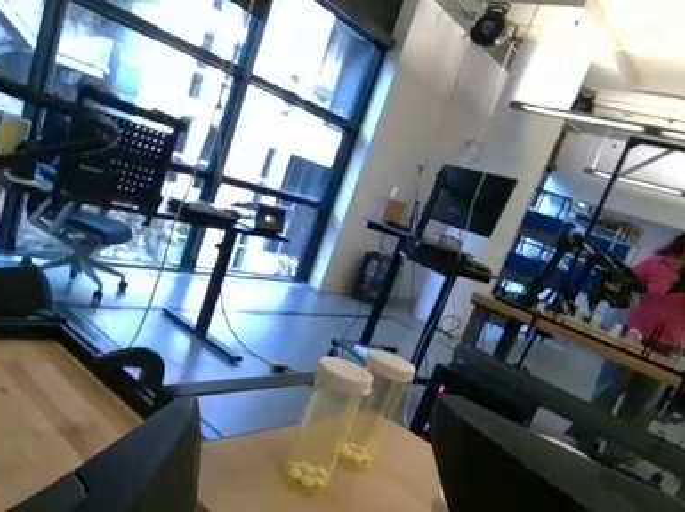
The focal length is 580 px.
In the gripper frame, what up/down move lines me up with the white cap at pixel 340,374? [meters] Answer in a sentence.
For the arm to point straight at the white cap at pixel 340,374, its up/down shift in the gripper frame is 0.060 m down.
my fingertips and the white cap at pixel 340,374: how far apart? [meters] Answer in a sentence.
The white cap at pixel 340,374 is located 0.156 m from the end effector's fingertips.
